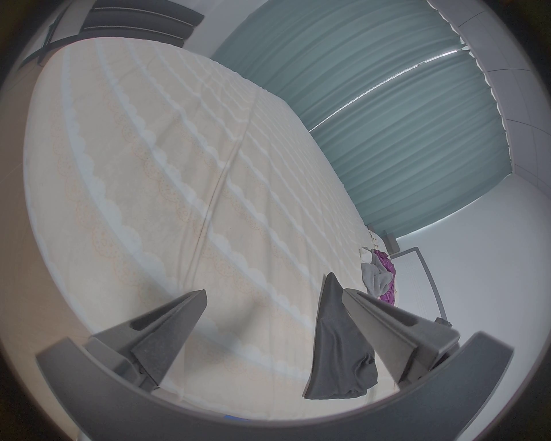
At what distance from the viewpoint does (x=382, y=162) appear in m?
1.27

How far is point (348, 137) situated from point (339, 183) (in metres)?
0.65

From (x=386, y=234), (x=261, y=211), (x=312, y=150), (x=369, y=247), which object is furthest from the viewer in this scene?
(x=386, y=234)

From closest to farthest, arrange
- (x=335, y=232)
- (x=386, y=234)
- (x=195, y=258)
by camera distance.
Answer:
(x=195, y=258) → (x=335, y=232) → (x=386, y=234)

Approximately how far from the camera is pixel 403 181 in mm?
1264

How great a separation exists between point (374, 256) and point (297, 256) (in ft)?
2.06

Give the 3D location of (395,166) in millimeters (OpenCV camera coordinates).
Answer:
(1255, -570, 1229)

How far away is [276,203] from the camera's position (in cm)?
27.2

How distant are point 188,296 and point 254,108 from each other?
52.6 cm

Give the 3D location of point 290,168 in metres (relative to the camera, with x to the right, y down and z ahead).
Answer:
(0.042, -0.146, 0.398)

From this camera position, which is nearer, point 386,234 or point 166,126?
point 166,126

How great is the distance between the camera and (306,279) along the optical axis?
24.7 cm

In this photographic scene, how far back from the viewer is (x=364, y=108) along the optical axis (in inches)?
42.30

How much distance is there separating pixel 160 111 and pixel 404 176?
6.289 ft

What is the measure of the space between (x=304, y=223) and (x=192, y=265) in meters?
0.25

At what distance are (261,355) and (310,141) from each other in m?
1.12

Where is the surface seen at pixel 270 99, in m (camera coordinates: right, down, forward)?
(-0.025, -0.664, 0.674)

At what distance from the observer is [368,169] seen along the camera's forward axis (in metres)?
1.37

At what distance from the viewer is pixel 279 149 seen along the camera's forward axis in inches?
16.01

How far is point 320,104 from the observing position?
1.21m

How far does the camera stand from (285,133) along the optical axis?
539 millimetres

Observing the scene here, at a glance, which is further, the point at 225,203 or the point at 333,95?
the point at 333,95

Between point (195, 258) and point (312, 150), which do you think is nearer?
point (195, 258)
